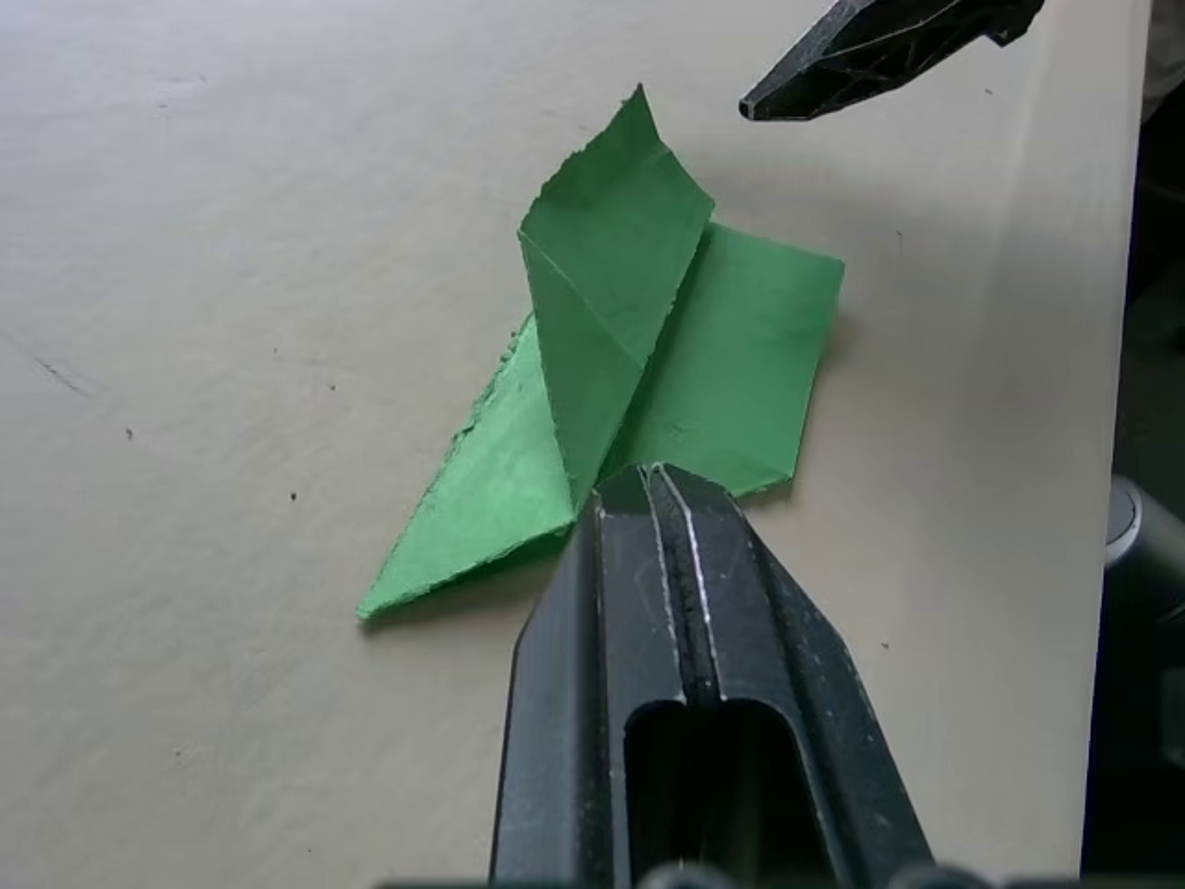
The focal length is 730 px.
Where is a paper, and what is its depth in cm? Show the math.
Pixel: (673, 341)
Opposite edges: (506, 354), (789, 475)
Size in pixels = √((789 − 506)² + (475 − 354)²) = 308 px
Real size ≈ 6.8 cm
Depth = focal length × real size / size in pixels = 730 × 6.8 / 308 = 16.1 cm
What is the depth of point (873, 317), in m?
0.208
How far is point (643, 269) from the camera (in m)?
0.172
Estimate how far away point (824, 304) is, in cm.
19.7
